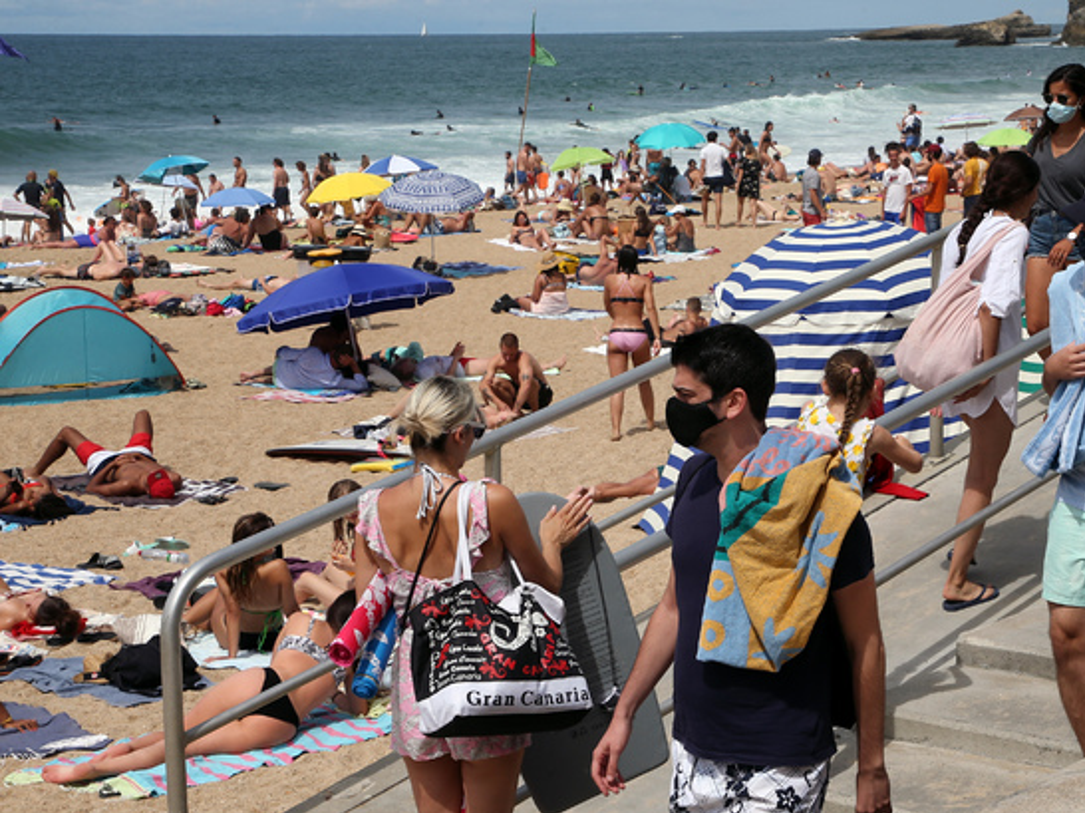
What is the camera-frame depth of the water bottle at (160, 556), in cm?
914.8
